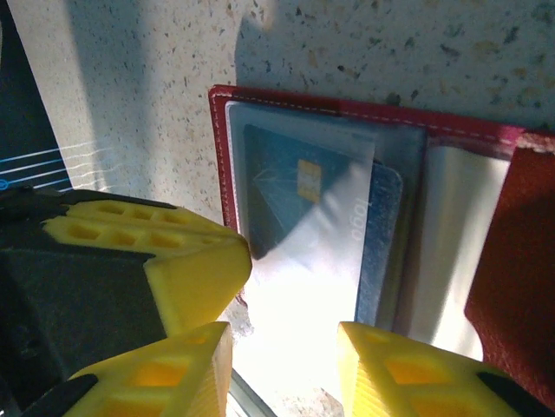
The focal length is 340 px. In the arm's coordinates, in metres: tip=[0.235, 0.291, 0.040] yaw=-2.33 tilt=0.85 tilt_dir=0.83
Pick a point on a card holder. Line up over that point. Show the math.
Card holder: at (520, 252)
Going straight down, the gripper lands at: (331, 305)
Gap right in the image ≈ 0.039 m
Gap up in the image ≈ 0.036 m
Image right, in the arm's axes = (cos(yaw), sin(yaw)) = (cos(-2.33), sin(-2.33)) = (-0.688, -0.725)
Image up, in the arm's axes = (-sin(yaw), cos(yaw)) = (0.725, -0.688)
Move = gap right * image right + gap up * image up = 0.039 * (-0.688, -0.725) + 0.036 * (0.725, -0.688) = (-0.001, -0.053) m
New position = tip + move = (0.235, 0.291) + (-0.001, -0.053) = (0.234, 0.238) m
Distance to move = sqrt((-0.001)^2 + (-0.053)^2) = 0.053 m
Already lined up (within 0.02 m)? 0.053 >= 0.02, so no
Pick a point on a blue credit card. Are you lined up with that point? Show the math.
Blue credit card: at (286, 192)
Going straight down, the gripper lands at: (331, 305)
Gap right in the image ≈ -0.020 m
Gap up in the image ≈ 0.032 m
Image right, in the arm's axes = (cos(yaw), sin(yaw)) = (cos(-2.33), sin(-2.33)) = (-0.688, -0.725)
Image up, in the arm's axes = (-sin(yaw), cos(yaw)) = (0.725, -0.688)
Move = gap right * image right + gap up * image up = -0.020 * (-0.688, -0.725) + 0.032 * (0.725, -0.688) = (0.037, -0.008) m
New position = tip + move = (0.235, 0.291) + (0.037, -0.008) = (0.272, 0.283) m
Distance to move = sqrt(0.037^2 + (-0.008)^2) = 0.038 m
Lined up (within 0.02 m)? 0.038 >= 0.02, so no
